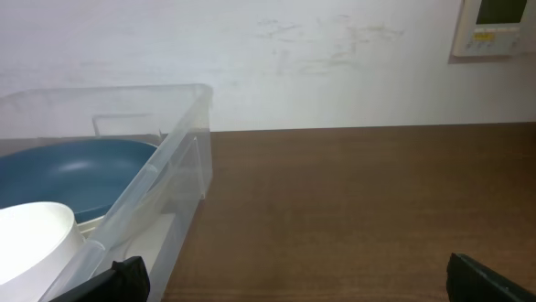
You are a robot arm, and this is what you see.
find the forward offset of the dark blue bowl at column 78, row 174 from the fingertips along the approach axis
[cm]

28.9

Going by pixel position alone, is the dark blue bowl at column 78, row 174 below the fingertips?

no

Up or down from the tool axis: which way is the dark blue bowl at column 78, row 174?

down

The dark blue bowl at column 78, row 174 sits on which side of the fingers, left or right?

left

